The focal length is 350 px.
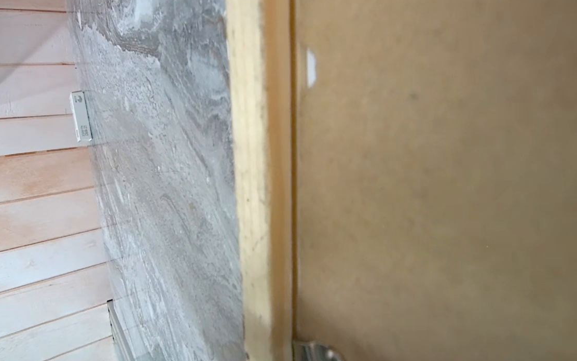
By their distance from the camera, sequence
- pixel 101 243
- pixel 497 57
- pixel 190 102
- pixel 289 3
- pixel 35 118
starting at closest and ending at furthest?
pixel 497 57
pixel 289 3
pixel 190 102
pixel 35 118
pixel 101 243

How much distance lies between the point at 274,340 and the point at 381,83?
0.065 metres

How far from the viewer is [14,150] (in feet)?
1.538

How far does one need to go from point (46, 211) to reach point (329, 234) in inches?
23.24

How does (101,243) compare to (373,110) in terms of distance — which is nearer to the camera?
(373,110)

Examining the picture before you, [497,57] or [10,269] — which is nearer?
[497,57]

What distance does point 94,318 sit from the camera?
0.599 meters

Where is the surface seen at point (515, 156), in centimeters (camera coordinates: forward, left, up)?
(5.2, -3.0, 0.3)

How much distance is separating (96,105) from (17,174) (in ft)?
0.844

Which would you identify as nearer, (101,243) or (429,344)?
(429,344)

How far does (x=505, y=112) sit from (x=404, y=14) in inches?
0.81

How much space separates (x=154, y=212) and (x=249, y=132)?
17.4 cm

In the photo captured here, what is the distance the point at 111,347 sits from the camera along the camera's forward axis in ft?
2.078

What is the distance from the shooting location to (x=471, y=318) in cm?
5.9

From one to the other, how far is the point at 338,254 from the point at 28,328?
67.8 centimetres

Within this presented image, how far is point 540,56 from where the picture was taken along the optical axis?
0.160 feet

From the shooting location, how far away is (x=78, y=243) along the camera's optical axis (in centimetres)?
55.3

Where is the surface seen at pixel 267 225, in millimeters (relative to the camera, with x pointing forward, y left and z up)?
(84, 6, -10)

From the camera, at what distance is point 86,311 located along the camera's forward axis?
1.927 ft

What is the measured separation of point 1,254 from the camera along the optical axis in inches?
19.02

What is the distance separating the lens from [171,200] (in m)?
0.198

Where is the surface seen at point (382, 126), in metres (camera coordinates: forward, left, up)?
(0.065, -0.016, 0.009)

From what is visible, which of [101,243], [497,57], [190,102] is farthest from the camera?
[101,243]
